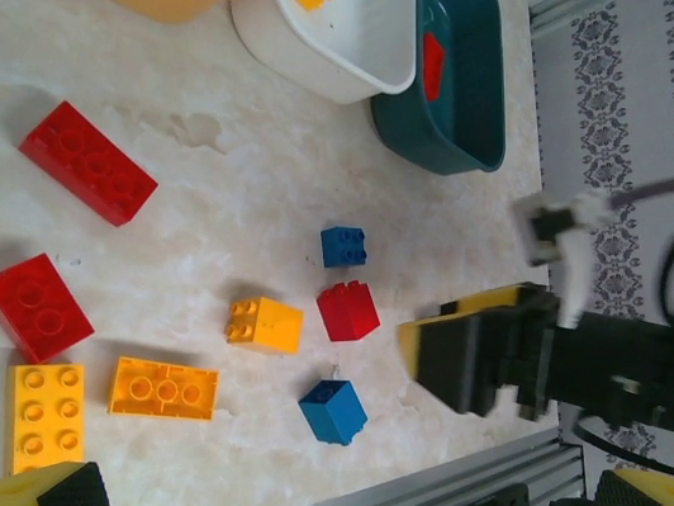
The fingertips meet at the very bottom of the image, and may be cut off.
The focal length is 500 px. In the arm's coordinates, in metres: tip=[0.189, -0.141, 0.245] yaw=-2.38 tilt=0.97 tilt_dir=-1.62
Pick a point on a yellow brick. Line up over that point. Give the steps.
Yellow brick: at (44, 417)
Where the gripper would land: (24, 423)
Gap right in the image ~ 0.008 m
Gap up in the image ~ 0.003 m
Image right, in the arm's axes = (cos(yaw), sin(yaw)) = (cos(-2.38), sin(-2.38)) = (-0.724, -0.690)
Image up, in the arm's axes = (-sin(yaw), cos(yaw)) = (0.690, -0.724)
Move = gap right * image right + gap up * image up = 0.008 * (-0.724, -0.690) + 0.003 * (0.690, -0.724) = (-0.004, -0.008) m
New position = tip + move = (0.189, -0.141) + (-0.004, -0.008) = (0.185, -0.149) m
Distance to move = sqrt((-0.004)**2 + (-0.008)**2) = 0.009 m
Lined up already (within 0.02 m)? 0.009 < 0.02, so yes
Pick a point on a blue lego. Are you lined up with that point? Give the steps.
Blue lego: at (332, 408)
Where the gripper would land: (24, 423)
Gap right in the image ~ 0.197 m
Gap up in the image ~ 0.003 m
Image right, in the arm's axes = (cos(yaw), sin(yaw)) = (cos(-2.38), sin(-2.38)) = (-0.724, -0.690)
Image up, in the arm's axes = (-sin(yaw), cos(yaw)) = (0.690, -0.724)
Move = gap right * image right + gap up * image up = 0.197 * (-0.724, -0.690) + 0.003 * (0.690, -0.724) = (-0.141, -0.138) m
New position = tip + move = (0.189, -0.141) + (-0.141, -0.138) = (0.048, -0.279) m
Distance to move = sqrt((-0.141)**2 + (-0.138)**2) = 0.197 m
Lined up (within 0.02 m)? 0.197 >= 0.02, so no
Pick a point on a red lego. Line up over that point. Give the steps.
Red lego: at (67, 146)
Where the gripper would land: (24, 423)
Gap right in the image ~ 0.006 m
Gap up in the image ~ 0.145 m
Image right, in the arm's axes = (cos(yaw), sin(yaw)) = (cos(-2.38), sin(-2.38)) = (-0.724, -0.690)
Image up, in the arm's axes = (-sin(yaw), cos(yaw)) = (0.690, -0.724)
Move = gap right * image right + gap up * image up = 0.006 * (-0.724, -0.690) + 0.145 * (0.690, -0.724) = (0.096, -0.109) m
New position = tip + move = (0.189, -0.141) + (0.096, -0.109) = (0.285, -0.250) m
Distance to move = sqrt(0.096**2 + (-0.109)**2) = 0.145 m
Lined up already (within 0.02 m)? 0.145 >= 0.02, so no
